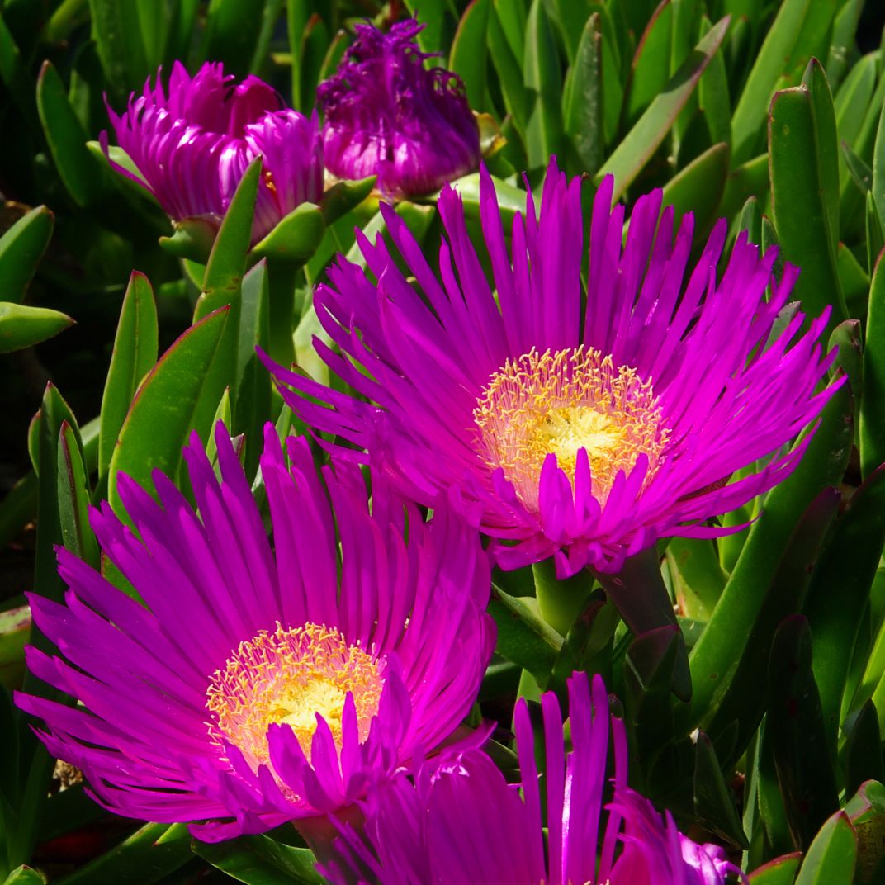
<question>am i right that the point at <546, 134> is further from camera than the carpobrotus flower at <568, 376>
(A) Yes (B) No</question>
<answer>A</answer>
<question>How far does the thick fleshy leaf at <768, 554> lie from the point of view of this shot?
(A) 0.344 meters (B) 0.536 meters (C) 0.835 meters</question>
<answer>A</answer>
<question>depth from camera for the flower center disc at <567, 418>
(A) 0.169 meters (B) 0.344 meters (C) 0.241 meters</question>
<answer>B</answer>
